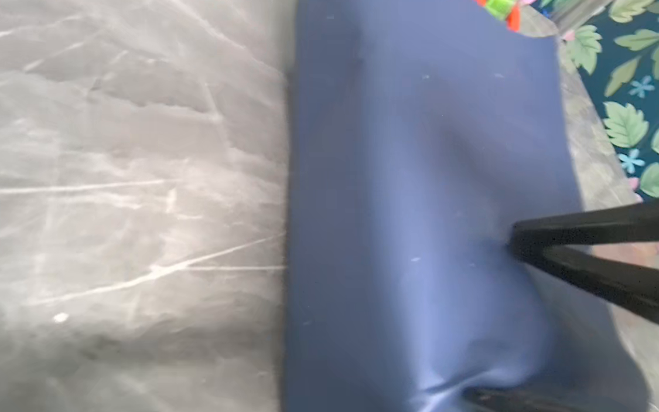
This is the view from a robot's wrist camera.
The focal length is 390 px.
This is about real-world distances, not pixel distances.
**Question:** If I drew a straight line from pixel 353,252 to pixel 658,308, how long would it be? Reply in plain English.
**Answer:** The distance of pixel 353,252 from pixel 658,308 is about 0.114 m.

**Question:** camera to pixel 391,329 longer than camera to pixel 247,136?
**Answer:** No.

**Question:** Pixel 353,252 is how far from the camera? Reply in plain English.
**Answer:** The camera sees pixel 353,252 at a depth of 0.139 m.

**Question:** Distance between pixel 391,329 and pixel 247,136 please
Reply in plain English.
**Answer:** Going straight from pixel 391,329 to pixel 247,136 covers 0.129 m.

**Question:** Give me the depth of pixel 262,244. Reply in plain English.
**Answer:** The depth of pixel 262,244 is 0.183 m.

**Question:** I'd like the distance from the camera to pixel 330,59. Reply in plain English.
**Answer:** The distance from the camera to pixel 330,59 is 0.194 m.

